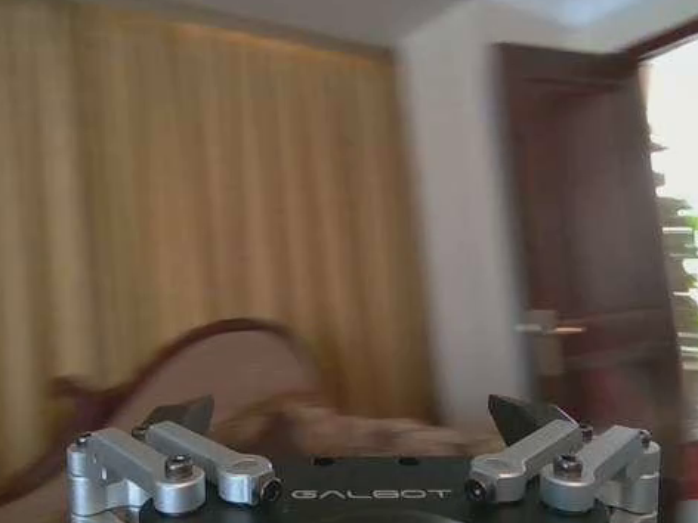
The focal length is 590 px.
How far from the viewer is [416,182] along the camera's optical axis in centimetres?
234.4

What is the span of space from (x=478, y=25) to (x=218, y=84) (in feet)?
3.253

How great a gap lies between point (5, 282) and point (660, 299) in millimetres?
2258

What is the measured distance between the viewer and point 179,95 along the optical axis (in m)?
2.121

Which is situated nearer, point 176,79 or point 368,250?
point 176,79

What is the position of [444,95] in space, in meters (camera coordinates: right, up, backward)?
(0.357, 0.628, -2.228)

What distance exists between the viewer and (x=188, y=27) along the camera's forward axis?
7.131 feet

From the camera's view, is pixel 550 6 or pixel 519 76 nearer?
pixel 519 76

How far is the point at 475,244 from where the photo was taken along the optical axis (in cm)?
211.2

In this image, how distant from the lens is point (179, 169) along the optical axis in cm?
207.4

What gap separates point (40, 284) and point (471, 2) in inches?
69.31

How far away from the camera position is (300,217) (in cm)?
236.2

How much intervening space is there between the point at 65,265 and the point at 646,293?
6.688 feet

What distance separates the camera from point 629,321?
2147 millimetres

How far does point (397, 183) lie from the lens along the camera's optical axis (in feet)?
8.548

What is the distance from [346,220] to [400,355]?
24.56 inches

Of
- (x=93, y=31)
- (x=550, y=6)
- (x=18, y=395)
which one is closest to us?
(x=18, y=395)

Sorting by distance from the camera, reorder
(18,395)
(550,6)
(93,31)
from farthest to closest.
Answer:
(550,6)
(93,31)
(18,395)

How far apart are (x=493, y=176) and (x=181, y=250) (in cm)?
111.8

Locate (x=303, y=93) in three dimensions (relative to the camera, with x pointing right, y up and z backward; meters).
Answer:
(-0.192, 0.703, -2.449)

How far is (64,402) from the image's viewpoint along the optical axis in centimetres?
143.4

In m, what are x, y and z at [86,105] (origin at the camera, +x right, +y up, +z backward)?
(-0.869, 0.516, -1.891)
